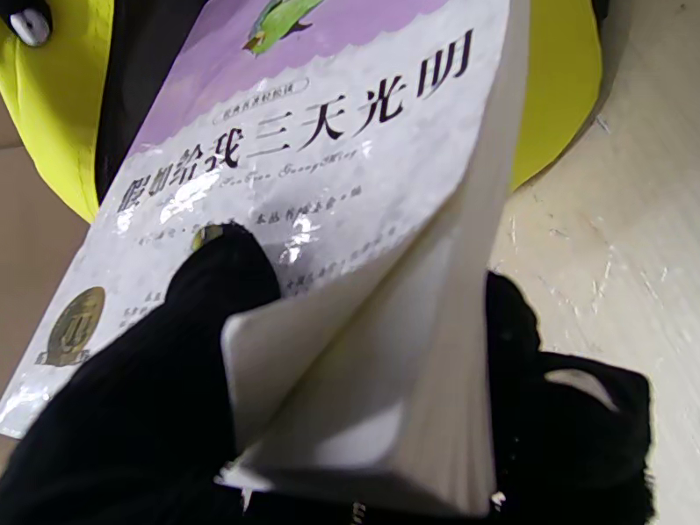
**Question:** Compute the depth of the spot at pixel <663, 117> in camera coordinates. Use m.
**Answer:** 0.209 m

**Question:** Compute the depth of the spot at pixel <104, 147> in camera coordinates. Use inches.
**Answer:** 10.3 in

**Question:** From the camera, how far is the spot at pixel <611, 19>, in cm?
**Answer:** 22.1 cm

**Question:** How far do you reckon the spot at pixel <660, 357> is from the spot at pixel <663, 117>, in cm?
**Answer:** 10.3 cm

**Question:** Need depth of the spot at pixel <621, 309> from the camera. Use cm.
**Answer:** 23.8 cm

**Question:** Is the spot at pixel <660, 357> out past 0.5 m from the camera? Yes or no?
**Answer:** No

